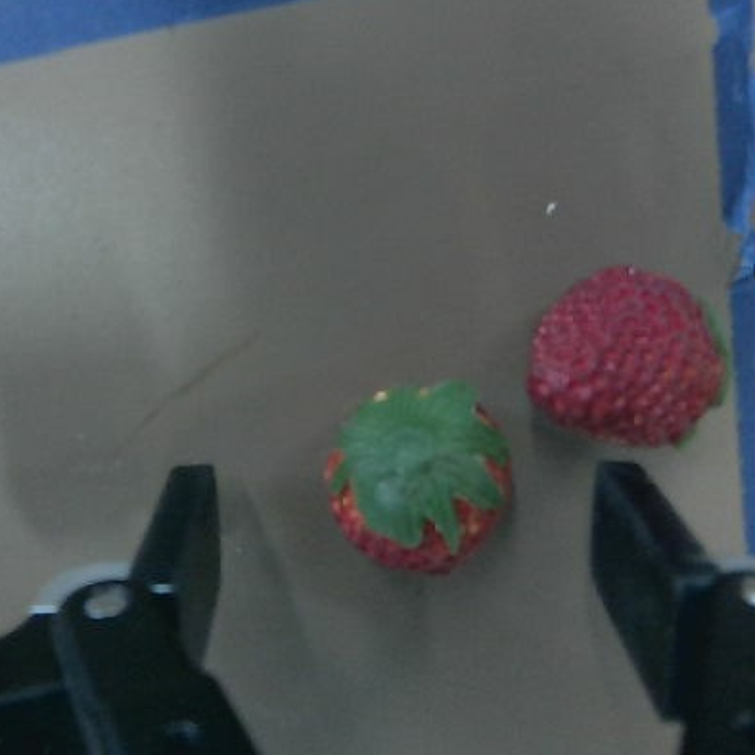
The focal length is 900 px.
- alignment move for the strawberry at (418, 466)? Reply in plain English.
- To aim the arm at the strawberry at (418, 466), jog it 0.001 metres to the right and 0.016 metres up.
